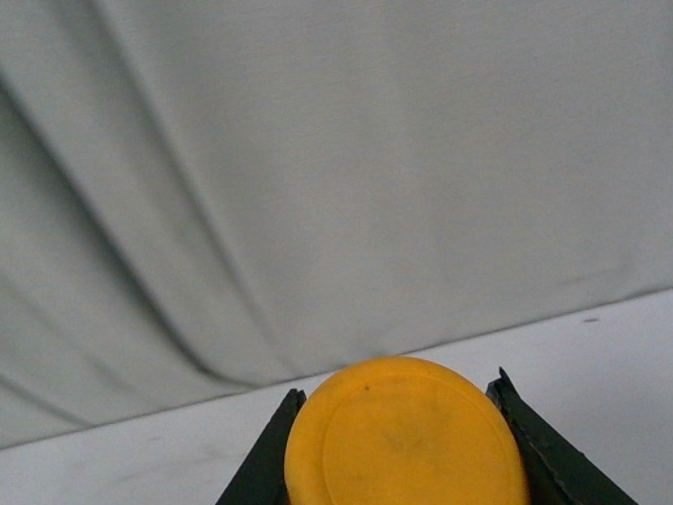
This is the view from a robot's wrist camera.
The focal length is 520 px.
The spot at x=354, y=153 or the spot at x=562, y=380: which one is nearer the camera? The spot at x=354, y=153.
Estimate depth: the spot at x=155, y=205. Approx. 31.4 cm.
Quick one: the spot at x=86, y=355 or the spot at x=125, y=29, which is farther out from the camera? The spot at x=86, y=355.
